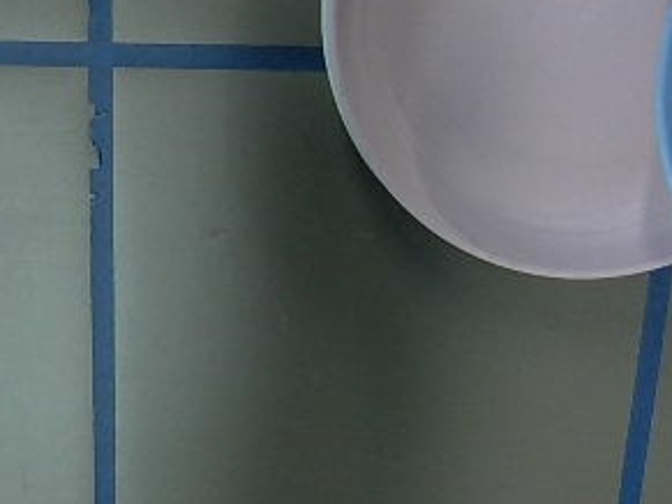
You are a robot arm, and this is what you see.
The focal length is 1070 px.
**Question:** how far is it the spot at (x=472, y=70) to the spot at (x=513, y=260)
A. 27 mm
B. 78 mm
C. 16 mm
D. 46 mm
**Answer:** B

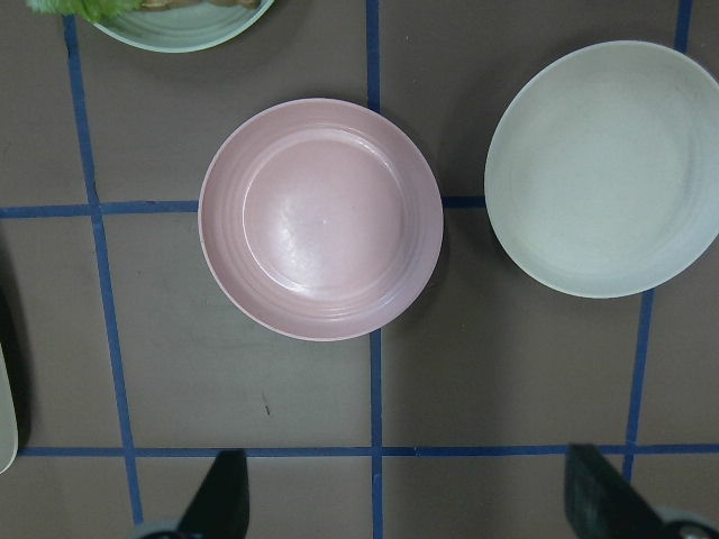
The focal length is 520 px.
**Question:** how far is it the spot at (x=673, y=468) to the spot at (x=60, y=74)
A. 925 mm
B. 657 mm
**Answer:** B

